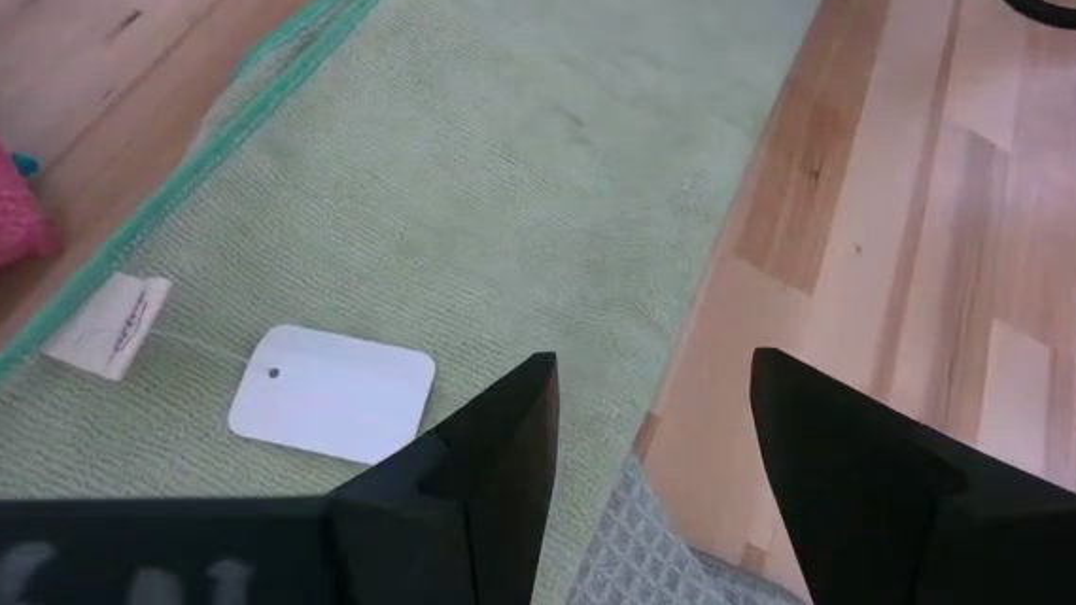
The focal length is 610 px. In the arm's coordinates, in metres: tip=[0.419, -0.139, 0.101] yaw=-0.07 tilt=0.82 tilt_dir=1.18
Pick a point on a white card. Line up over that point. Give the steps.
White card: at (335, 388)
Going straight down, the gripper lands at: (528, 450)
Gap right in the image ≈ -0.061 m
Gap up in the image ≈ 0.015 m
Image right, in the arm's axes = (cos(yaw), sin(yaw)) = (cos(-0.07), sin(-0.07)) = (0.998, -0.070)
Image up, in the arm's axes = (-sin(yaw), cos(yaw)) = (0.070, 0.998)
Move = gap right × image right + gap up × image up = -0.061 × (0.998, -0.070) + 0.015 × (0.070, 0.998) = (-0.060, 0.019) m
Goal = tip + move = (0.419, -0.139) + (-0.060, 0.019) = (0.359, -0.120) m
Length of the move = √((-0.060)² + 0.019²) = 0.063 m
Already lined up (within 0.02 m)? 0.063 ≥ 0.02, so no
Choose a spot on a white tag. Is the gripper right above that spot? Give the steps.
White tag: at (95, 341)
Going straight down, the gripper lands at: (528, 450)
Gap right in the image ≈ -0.128 m
Gap up in the image ≈ 0.025 m
Image right, in the arm's axes = (cos(yaw), sin(yaw)) = (cos(-0.07), sin(-0.07)) = (0.998, -0.070)
Image up, in the arm's axes = (-sin(yaw), cos(yaw)) = (0.070, 0.998)
Move = gap right × image right + gap up × image up = -0.128 × (0.998, -0.070) + 0.025 × (0.070, 0.998) = (-0.126, 0.034) m
Goal = tip + move = (0.419, -0.139) + (-0.126, 0.034) = (0.293, -0.105) m
Length of the move = √((-0.126)² + 0.034²) = 0.131 m
Lined up (within 0.02 m)? 0.131 ≥ 0.02, so no
